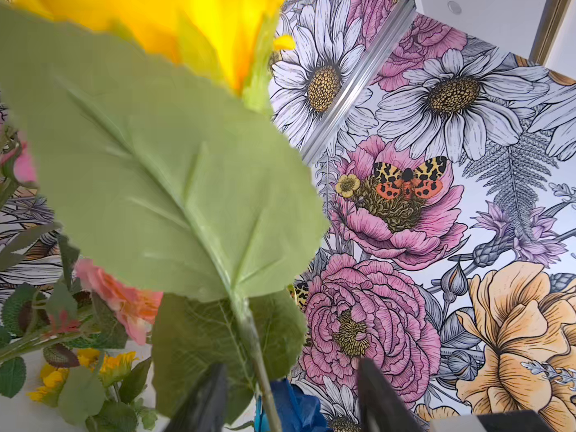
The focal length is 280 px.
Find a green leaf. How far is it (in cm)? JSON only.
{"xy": [12, 373], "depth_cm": 21.5}
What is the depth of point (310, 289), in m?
0.745
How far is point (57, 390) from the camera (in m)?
0.479
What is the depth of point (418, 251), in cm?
61.2
